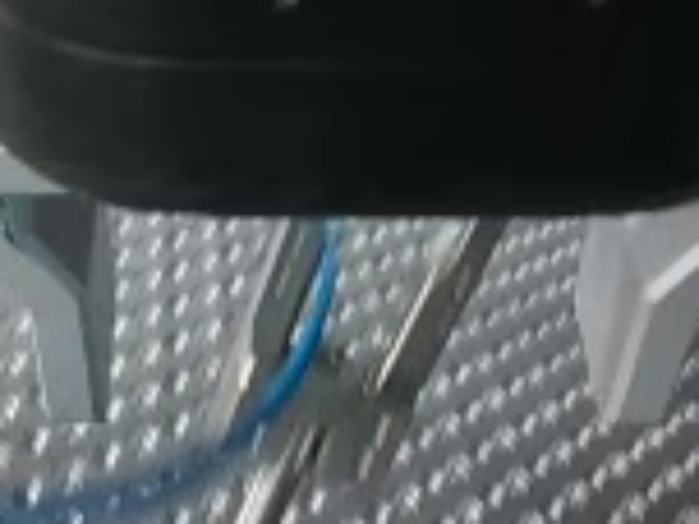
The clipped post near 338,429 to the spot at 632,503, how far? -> 24.8 centimetres
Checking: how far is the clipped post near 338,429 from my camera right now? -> 22.9 centimetres
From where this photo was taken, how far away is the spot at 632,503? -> 45.4 centimetres
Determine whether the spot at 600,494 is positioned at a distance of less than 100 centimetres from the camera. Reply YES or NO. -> YES
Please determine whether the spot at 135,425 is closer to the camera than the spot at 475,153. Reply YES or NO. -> NO
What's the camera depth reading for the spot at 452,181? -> 9.4 centimetres
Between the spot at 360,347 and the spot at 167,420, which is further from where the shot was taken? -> the spot at 360,347
